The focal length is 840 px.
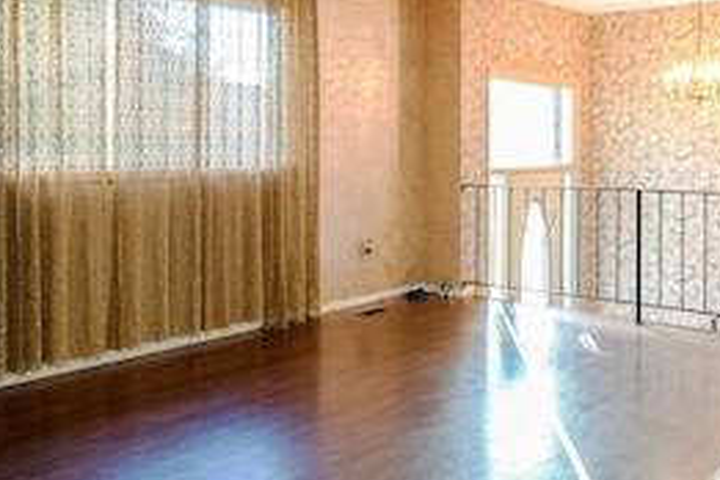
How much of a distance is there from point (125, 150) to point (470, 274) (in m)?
3.12

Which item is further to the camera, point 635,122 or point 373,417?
point 635,122

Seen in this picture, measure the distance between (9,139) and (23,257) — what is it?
0.58 metres

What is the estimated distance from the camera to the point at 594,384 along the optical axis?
427 centimetres

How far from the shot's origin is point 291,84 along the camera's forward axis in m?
5.37

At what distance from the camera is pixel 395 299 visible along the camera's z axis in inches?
251

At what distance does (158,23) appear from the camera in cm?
457

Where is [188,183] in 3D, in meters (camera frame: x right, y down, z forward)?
(-0.99, -0.34, 4.81)

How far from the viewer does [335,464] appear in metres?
3.25

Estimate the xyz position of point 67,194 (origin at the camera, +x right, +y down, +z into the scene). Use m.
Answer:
(-1.48, -0.24, 4.22)

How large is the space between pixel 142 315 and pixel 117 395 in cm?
71

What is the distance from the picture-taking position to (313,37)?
546cm

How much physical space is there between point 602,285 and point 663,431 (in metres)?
4.81

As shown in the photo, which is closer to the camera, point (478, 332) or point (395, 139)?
point (478, 332)

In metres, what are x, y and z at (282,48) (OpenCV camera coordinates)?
(-0.50, -1.24, 5.28)

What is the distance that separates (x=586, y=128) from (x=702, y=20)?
1.41m

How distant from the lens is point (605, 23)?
7851mm

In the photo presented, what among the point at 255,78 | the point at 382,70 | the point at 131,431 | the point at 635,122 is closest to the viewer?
the point at 131,431

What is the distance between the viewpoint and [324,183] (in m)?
5.80

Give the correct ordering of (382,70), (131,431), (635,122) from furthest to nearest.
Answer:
(635,122)
(382,70)
(131,431)

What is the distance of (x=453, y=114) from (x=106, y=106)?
2904mm

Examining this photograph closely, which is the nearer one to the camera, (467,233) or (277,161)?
(277,161)

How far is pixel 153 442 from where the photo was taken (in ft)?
11.3
